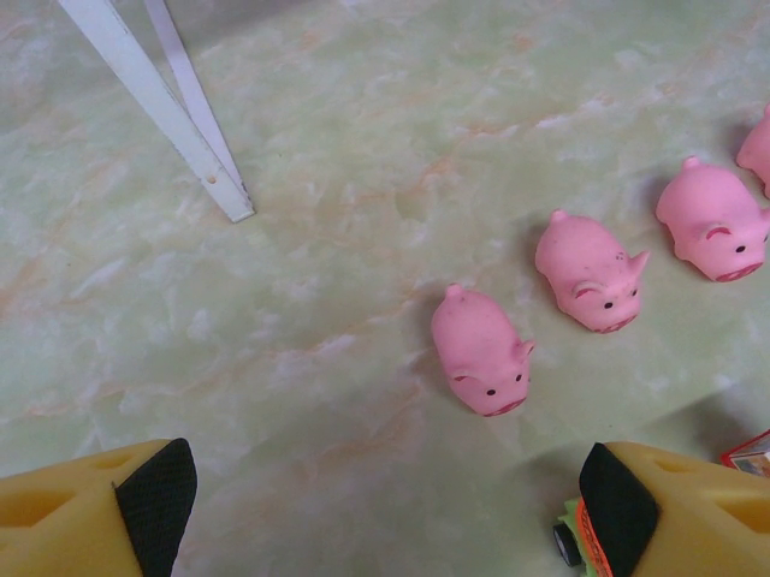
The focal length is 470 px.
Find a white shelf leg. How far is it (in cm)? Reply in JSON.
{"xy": [98, 18], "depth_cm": 13.4}
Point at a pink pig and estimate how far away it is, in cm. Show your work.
Location: (483, 351)
Opposite edges: (437, 310), (525, 397)
Span in pixels = √((525 - 437)² + (397 - 310)²) = 124 px
True span ≈ 4.5 cm
Distance from the camera = focal length × true span / span in pixels = 470 × 4.5 / 124 = 17.1 cm
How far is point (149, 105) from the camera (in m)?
0.161
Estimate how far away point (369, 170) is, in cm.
23.5
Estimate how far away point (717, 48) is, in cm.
24.1
